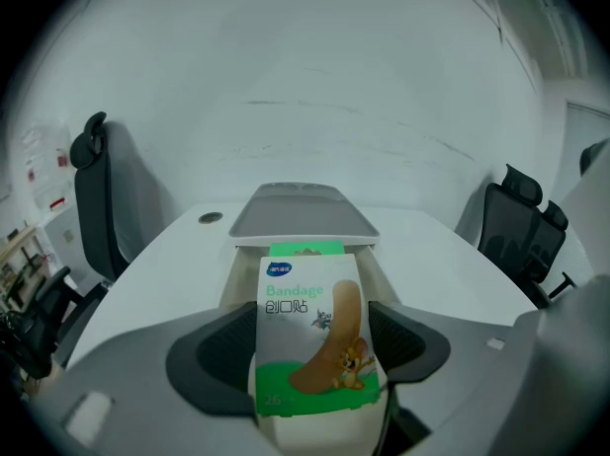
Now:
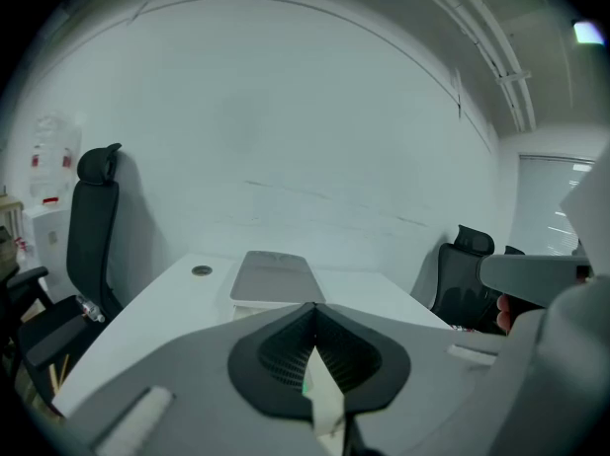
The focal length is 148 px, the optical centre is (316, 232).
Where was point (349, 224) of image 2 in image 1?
[386, 146]
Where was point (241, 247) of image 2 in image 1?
[255, 182]
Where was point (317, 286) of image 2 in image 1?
[360, 214]
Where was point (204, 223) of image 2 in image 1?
[207, 165]
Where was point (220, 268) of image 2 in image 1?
[232, 212]
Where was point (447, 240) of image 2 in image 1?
[494, 179]
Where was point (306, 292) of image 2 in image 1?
[342, 222]
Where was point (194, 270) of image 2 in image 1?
[201, 219]
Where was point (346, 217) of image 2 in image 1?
[382, 137]
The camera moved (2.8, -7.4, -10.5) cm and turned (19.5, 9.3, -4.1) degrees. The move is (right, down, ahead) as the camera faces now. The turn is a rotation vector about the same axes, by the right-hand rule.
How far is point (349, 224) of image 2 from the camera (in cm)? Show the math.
Match in image 1: (386, 146)
Lens distortion: too large to triangulate
Estimated depth: about 65.2 cm
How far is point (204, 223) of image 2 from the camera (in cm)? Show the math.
Match in image 1: (207, 165)
Lens distortion: too large to triangulate
Estimated depth: about 48.8 cm
